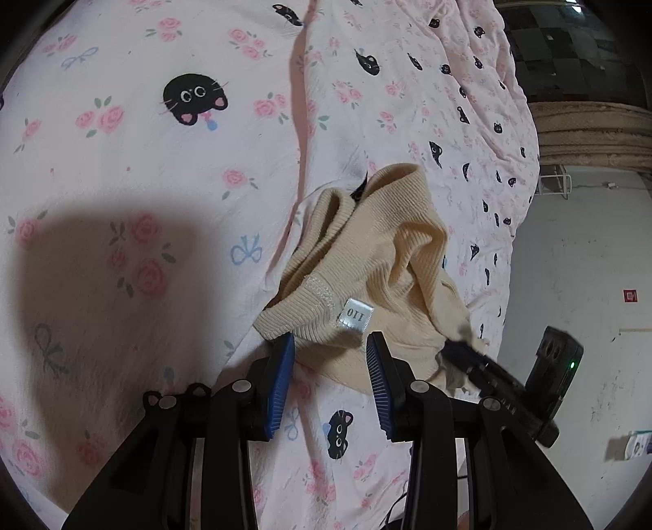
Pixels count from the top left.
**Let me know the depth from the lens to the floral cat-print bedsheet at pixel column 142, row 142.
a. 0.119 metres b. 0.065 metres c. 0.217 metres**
b

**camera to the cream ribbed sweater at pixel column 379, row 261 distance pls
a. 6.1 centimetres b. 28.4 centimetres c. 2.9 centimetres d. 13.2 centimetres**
d

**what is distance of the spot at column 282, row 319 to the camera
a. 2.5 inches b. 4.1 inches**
b

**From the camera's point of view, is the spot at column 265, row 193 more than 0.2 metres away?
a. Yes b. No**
b

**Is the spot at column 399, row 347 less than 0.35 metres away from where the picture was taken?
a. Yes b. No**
a

